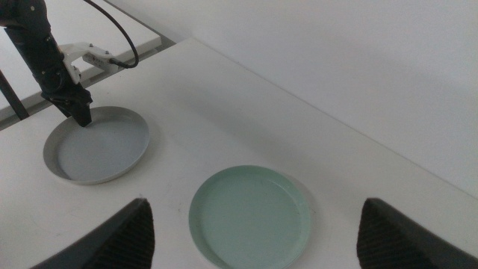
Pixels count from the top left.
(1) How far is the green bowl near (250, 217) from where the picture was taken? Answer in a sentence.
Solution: The depth is 53.2 cm.
